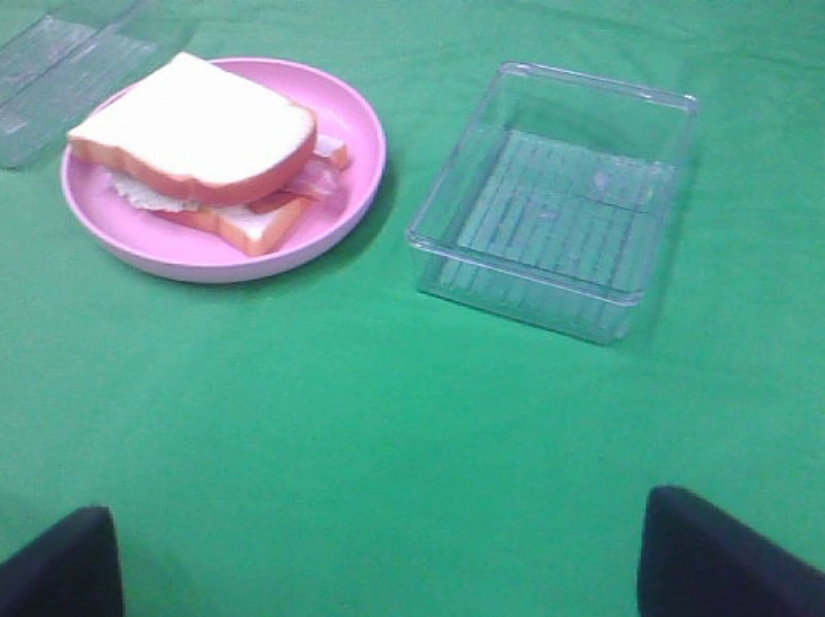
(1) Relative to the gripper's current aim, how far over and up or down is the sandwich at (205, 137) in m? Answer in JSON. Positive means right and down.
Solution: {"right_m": -0.092, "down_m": -0.022}
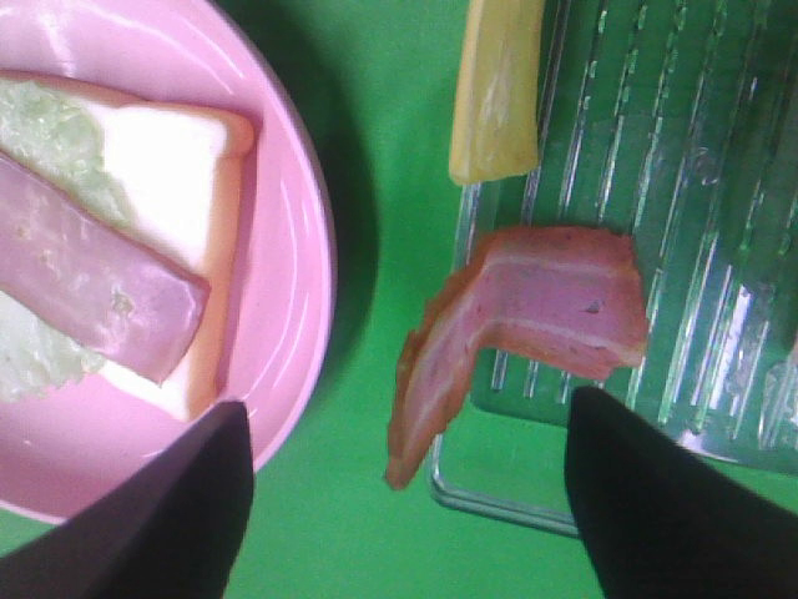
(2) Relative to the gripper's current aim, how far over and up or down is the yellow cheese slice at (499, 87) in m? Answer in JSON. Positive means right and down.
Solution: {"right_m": 0.025, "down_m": -0.061}
